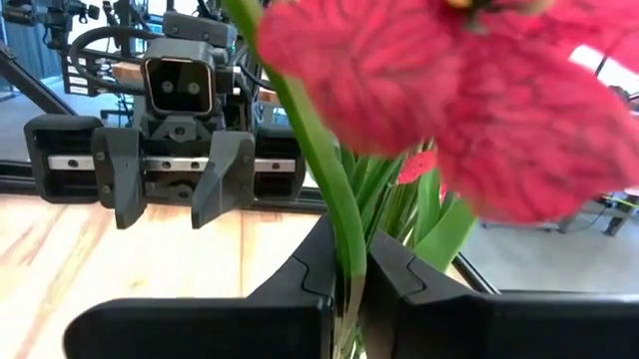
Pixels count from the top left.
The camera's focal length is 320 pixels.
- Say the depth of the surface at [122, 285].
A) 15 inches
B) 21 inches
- A
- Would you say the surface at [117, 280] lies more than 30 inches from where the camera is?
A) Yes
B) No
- B
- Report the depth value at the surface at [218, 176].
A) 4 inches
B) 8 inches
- B
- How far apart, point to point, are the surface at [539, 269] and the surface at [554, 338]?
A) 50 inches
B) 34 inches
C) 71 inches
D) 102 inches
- D
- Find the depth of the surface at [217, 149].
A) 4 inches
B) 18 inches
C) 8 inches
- C
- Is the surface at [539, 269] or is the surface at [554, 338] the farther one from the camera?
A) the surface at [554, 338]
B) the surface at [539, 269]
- B
